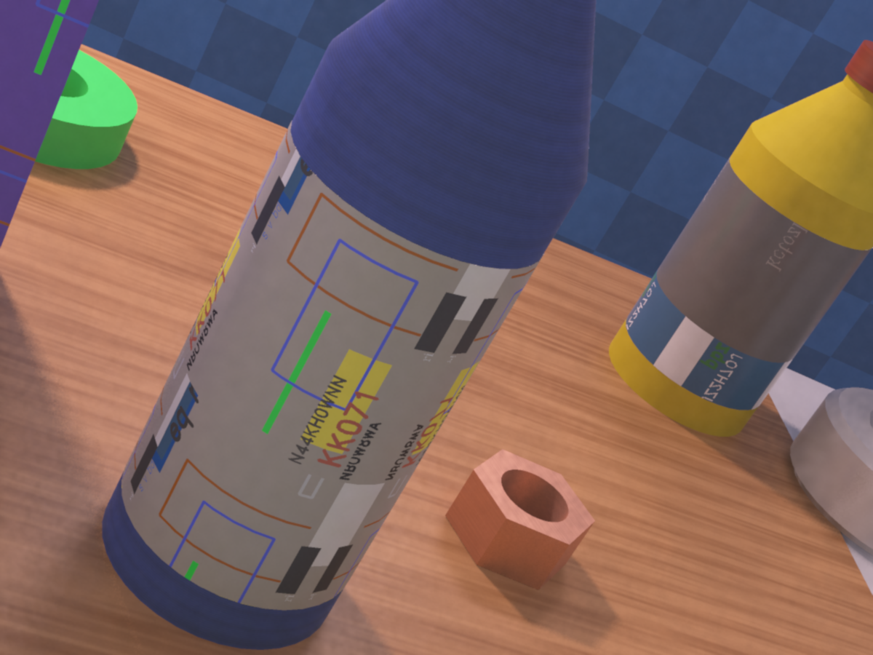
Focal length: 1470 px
<question>I'd like the distance from the camera to the spot at pixel (732, 178). Round it. Say it as you would aloud.</question>
<answer>Fifty-nine centimetres</answer>
<question>depth of the nut seen at (513, 530)
Round it. Say it as you would aloud.</question>
<answer>Forty-six centimetres</answer>
<question>If I'm looking through this camera, how far away is the spot at pixel (212, 270)? Round it. Say it as you would aloud.</question>
<answer>Fifty-four centimetres</answer>
<question>Which has more distance from the camera: the spot at pixel (468, 22) or the spot at pixel (835, 430)?</question>
<answer>The spot at pixel (835, 430)</answer>
<question>please estimate depth for the spot at pixel (333, 470)
Round it. Say it as you would aloud.</question>
<answer>Thirty-five centimetres</answer>
<question>Checking: how far is the spot at pixel (454, 362) from my camera right now? Round it. Say it as you would aloud.</question>
<answer>Thirty-five centimetres</answer>
<question>Where along the depth axis is the spot at pixel (396, 18), counting from the camera? Round it. Say it as you would aloud.</question>
<answer>Thirty-two centimetres</answer>
